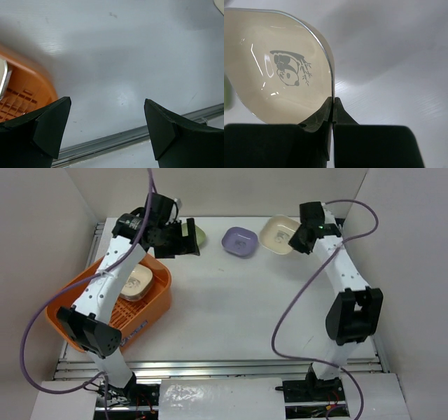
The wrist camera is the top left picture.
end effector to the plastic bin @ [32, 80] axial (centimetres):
14
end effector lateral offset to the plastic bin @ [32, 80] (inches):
left: 8
